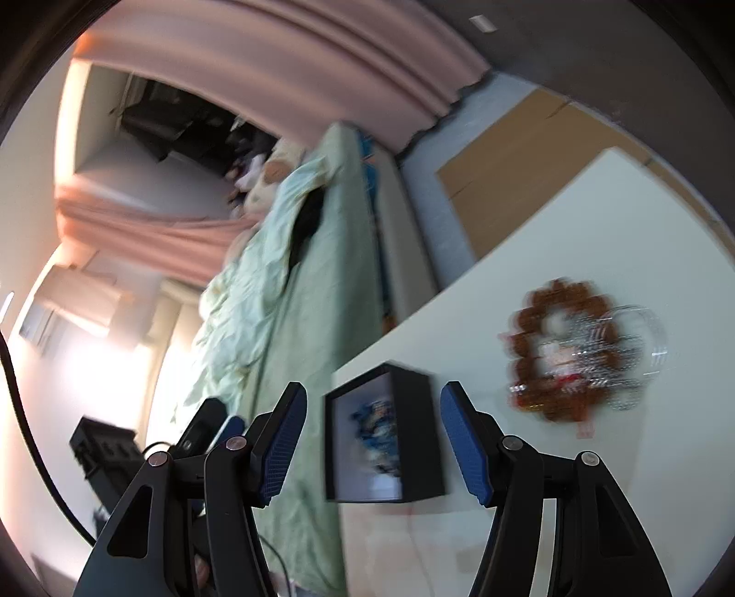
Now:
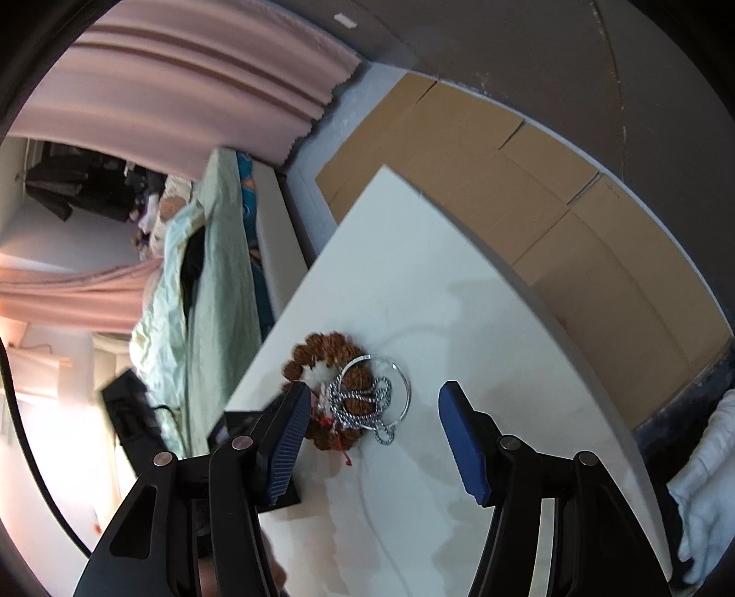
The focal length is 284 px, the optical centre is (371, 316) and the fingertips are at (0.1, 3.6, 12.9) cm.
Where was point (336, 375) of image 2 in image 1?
[581, 328]
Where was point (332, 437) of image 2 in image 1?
[571, 397]
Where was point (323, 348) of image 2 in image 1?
[568, 296]
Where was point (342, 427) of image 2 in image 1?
[589, 385]
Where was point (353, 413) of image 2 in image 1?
[606, 369]
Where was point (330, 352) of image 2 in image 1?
[578, 301]
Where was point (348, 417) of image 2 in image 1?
[598, 373]
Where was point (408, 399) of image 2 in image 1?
[660, 358]
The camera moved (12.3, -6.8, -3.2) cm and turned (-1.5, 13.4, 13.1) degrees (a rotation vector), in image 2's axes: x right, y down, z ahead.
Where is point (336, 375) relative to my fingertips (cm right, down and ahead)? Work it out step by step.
Same point in image 1: (581, 328)
Lens distortion: too large to triangulate
Estimated depth ≈ 21.0 cm
Right of the camera = (x - centre x) · depth / focal length = (336 - 371) · 21.0 / 284 = -2.6 cm
Down from the camera = (y - centre y) · depth / focal length = (375 - 316) · 21.0 / 284 = 4.4 cm
Offset = (right, down, depth) - fingertips = (-2.6, 4.4, 21.0) - (0.1, 3.6, 12.9) = (-2.7, 0.8, 8.1) cm
Between the fingers? no
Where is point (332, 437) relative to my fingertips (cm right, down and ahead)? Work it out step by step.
Same point in image 1: (571, 397)
Lens distortion: too large to triangulate
Estimated depth ≈ 19.5 cm
Right of the camera ≈ -2.8 cm
Down from the camera ≈ 9.0 cm
Offset = (right, down, depth) - fingertips = (-2.8, 9.0, 19.5) - (0.1, 3.6, 12.9) = (-2.9, 5.4, 6.6) cm
Between the fingers? no
